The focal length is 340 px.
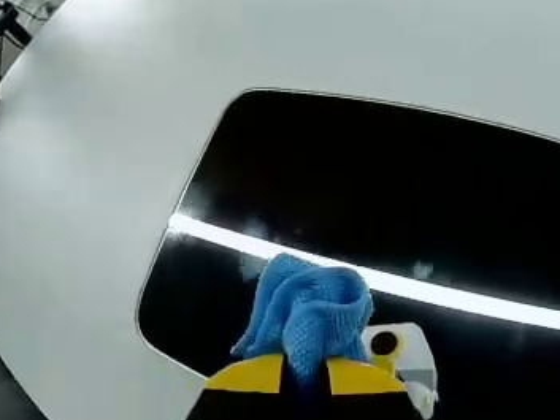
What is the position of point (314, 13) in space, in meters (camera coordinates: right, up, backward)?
(0.027, 0.153, -0.226)

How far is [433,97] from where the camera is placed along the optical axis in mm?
166

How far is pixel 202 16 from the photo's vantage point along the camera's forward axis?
27.5 centimetres

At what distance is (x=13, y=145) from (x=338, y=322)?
0.426 metres

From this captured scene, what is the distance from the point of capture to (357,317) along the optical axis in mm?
109

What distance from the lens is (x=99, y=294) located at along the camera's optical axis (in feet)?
0.597

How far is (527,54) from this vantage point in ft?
0.521

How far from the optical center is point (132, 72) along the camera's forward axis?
0.886 feet

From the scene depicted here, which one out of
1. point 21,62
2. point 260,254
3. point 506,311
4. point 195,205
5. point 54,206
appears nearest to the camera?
point 506,311

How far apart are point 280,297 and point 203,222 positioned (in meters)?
0.074

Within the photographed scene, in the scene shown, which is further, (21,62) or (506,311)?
(21,62)

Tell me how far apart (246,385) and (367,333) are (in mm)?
60

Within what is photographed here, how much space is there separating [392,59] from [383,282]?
0.138 meters

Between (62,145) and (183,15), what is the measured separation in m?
0.176

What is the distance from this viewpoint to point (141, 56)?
277 mm

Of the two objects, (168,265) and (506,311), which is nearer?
(506,311)

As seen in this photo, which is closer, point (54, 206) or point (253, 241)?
point (253, 241)

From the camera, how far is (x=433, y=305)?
12.3 cm

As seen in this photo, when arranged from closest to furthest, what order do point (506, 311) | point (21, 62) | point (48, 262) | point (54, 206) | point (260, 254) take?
1. point (506, 311)
2. point (260, 254)
3. point (48, 262)
4. point (54, 206)
5. point (21, 62)

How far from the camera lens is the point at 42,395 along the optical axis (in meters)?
0.166

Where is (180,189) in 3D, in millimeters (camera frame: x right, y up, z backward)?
(-59, 12, -192)

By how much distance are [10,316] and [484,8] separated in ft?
1.493

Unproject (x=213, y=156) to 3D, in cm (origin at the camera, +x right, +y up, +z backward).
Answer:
(-3.9, 3.1, -18.9)
